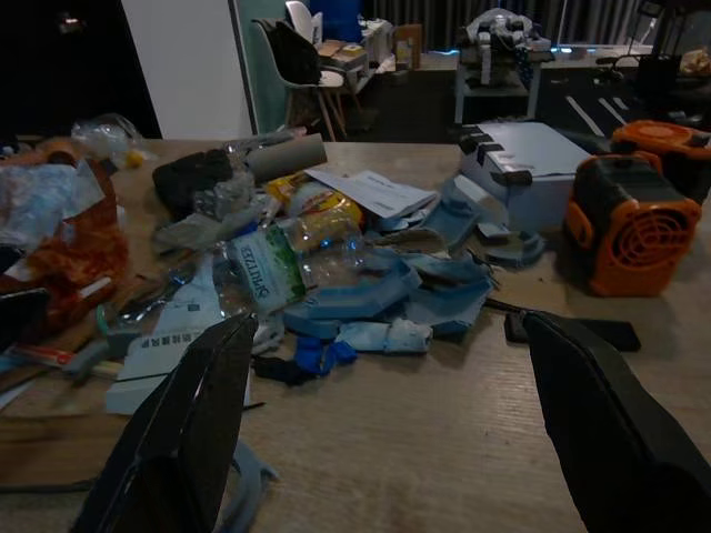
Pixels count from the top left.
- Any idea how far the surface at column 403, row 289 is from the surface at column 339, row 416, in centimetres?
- 9.5 centimetres
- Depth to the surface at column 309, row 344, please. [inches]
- 11.8 inches
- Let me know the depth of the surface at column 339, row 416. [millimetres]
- 262 millimetres
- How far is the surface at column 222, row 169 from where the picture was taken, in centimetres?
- 51.3 centimetres
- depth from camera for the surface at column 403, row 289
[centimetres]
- 30.9 centimetres
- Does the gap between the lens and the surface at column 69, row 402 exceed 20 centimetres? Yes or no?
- yes
